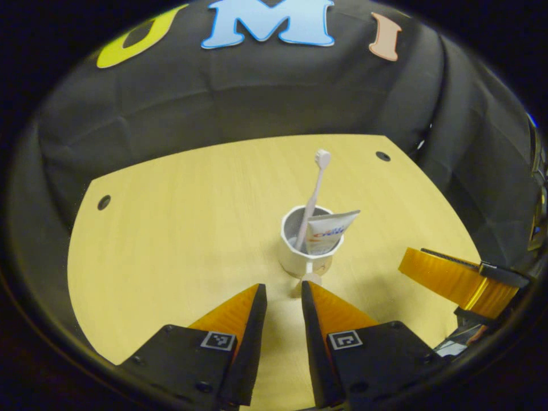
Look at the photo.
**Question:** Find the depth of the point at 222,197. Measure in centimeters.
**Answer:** Roughly 37.0 cm.

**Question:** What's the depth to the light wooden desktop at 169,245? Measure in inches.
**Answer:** Roughly 11.4 in.

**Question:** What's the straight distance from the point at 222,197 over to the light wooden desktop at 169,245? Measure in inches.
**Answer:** Roughly 6.2 in.

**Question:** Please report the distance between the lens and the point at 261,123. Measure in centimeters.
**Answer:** Roughly 54.0 cm.

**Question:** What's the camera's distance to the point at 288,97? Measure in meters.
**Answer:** Roughly 0.449 m.

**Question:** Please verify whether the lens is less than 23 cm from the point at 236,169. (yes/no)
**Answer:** No.

